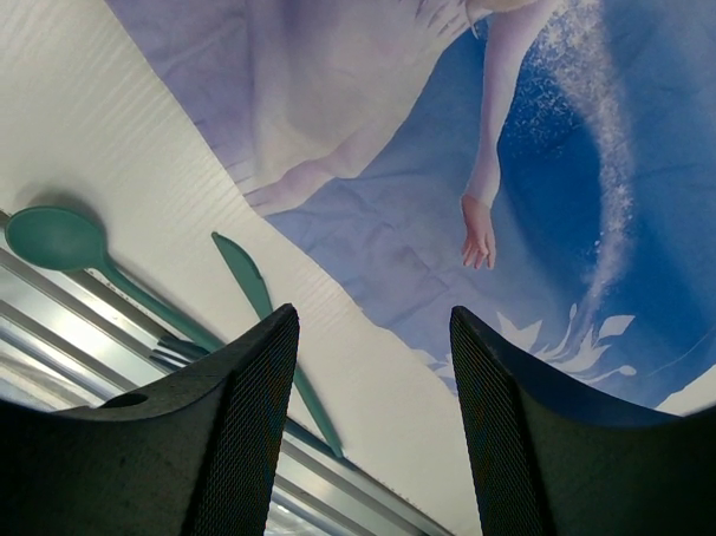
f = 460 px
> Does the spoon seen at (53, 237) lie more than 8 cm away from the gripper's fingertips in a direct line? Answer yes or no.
Yes.
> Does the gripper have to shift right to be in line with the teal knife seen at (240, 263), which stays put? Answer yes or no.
No.
